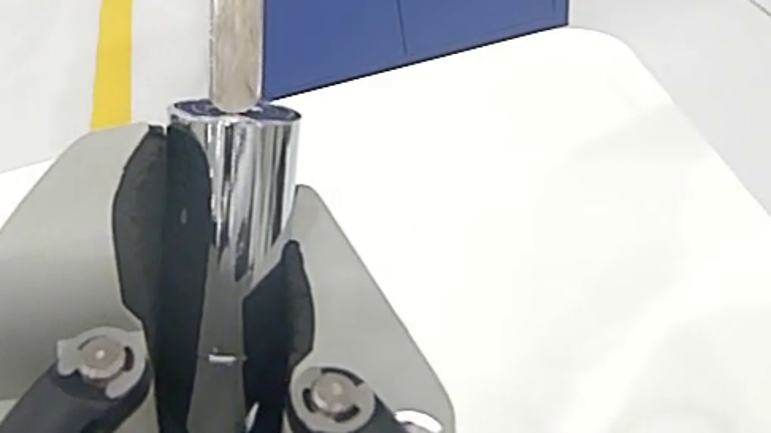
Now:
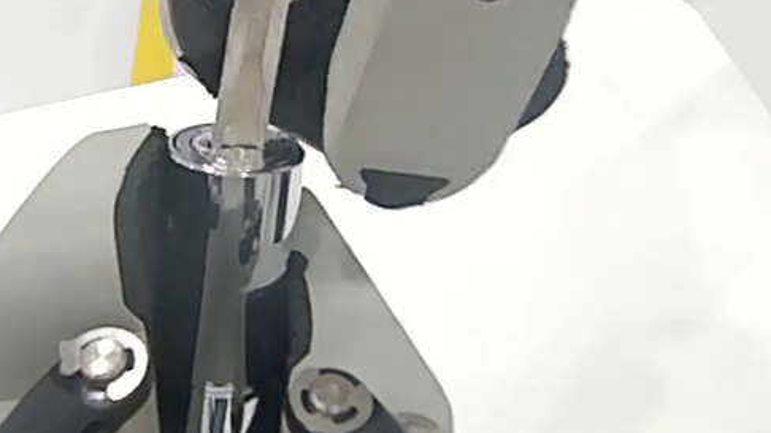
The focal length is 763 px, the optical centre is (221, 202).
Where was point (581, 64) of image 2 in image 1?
[525, 100]
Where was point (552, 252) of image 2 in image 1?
[514, 282]
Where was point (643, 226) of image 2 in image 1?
[597, 250]
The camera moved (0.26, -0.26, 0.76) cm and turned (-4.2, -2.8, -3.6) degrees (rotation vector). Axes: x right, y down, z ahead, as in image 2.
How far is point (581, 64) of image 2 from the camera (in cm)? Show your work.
In image 1: (525, 100)
Lens distortion: small
Corrected for the turn = (525, 100) rotated by (4.2, 2.8, 3.6) degrees = (581, 61)
Parallax in y = 61 - 64 = -3 px, too small to triangulate
Depth by eye ≈ 52.1 cm
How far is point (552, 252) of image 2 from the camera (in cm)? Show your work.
In image 1: (514, 282)
Lens distortion: small
Corrected for the turn = (514, 282) rotated by (4.2, 2.8, 3.6) degrees = (552, 246)
Parallax in y = 246 - 252 = -6 px, too small to triangulate
Depth by eye ≈ 42.4 cm
